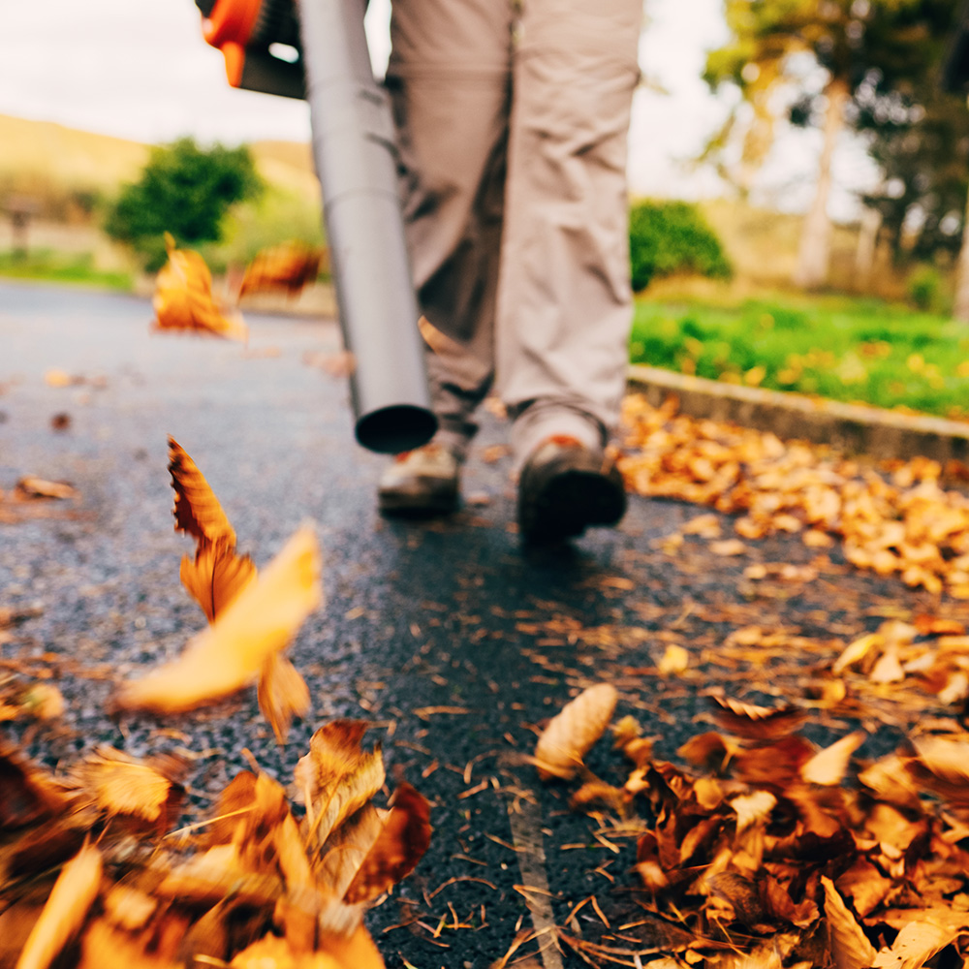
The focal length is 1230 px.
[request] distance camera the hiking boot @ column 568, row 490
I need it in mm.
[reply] I'd estimate 1310 millimetres.
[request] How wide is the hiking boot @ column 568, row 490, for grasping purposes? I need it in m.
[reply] Roughly 0.105 metres.
